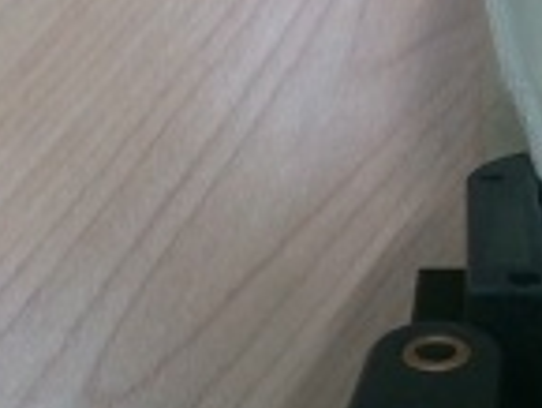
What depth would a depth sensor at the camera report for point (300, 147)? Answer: 122 millimeters
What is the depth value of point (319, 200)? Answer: 119 millimeters
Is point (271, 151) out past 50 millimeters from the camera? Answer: yes
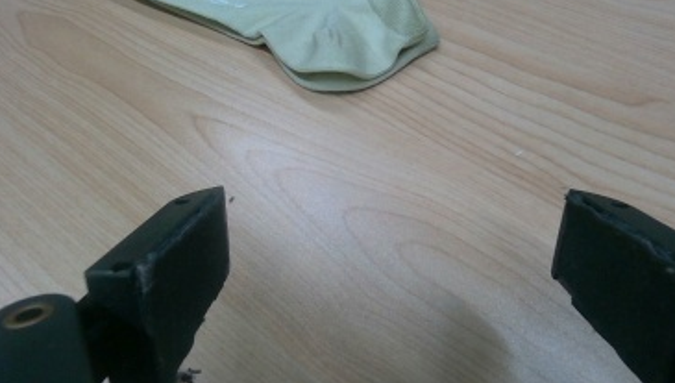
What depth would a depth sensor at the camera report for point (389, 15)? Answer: 186 millimeters
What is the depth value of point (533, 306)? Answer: 118 millimeters
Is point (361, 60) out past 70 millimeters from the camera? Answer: yes
